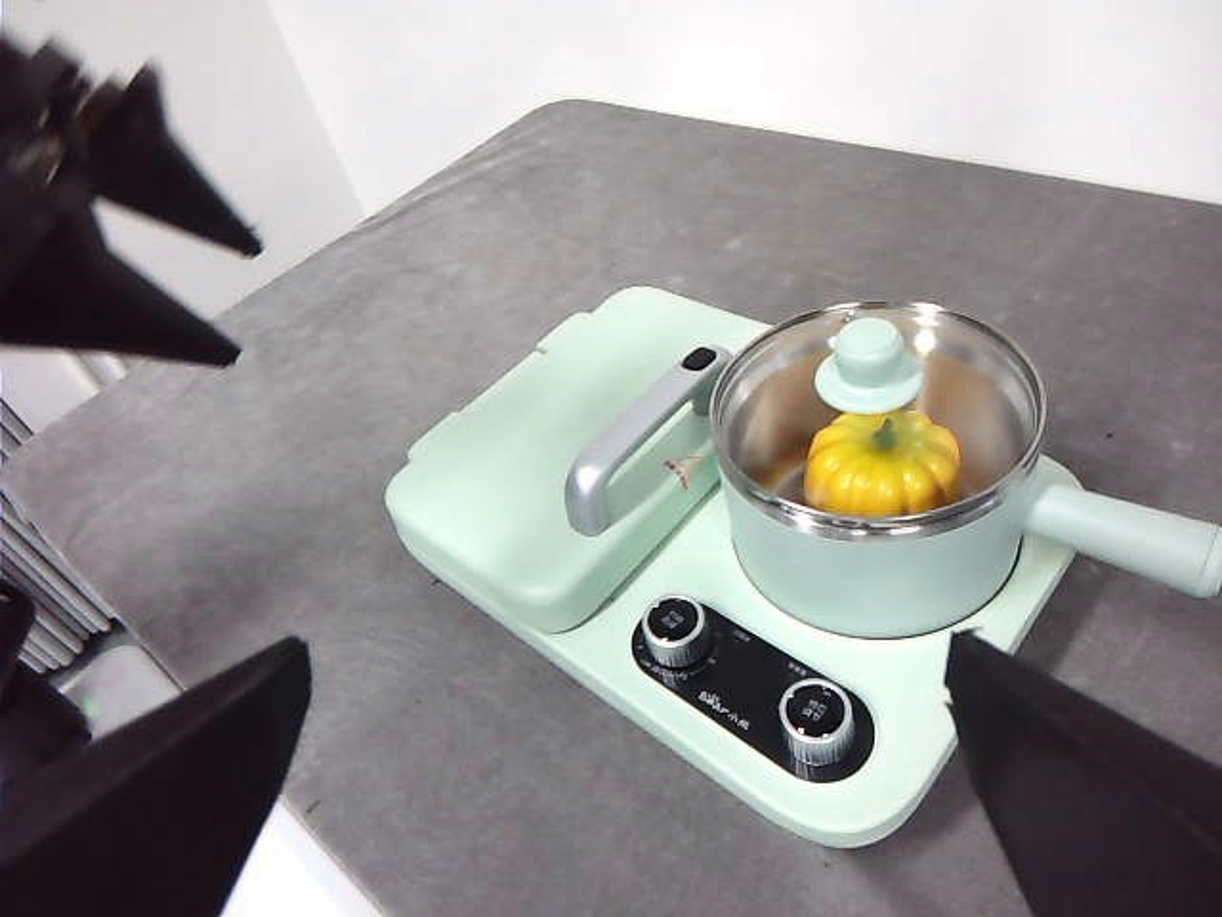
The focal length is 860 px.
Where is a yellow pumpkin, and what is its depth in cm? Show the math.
Location: (871, 463)
Edge pixels: (806, 463), (959, 463)
Size in pixels = 959 - 806 = 153 px
Actual size ≈ 7.6 cm
Distance = focal length · actual size / size in pixels = 860 · 7.6 / 153 = 42.7 cm
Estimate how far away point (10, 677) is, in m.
0.51
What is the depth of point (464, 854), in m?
0.46
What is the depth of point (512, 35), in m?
1.12
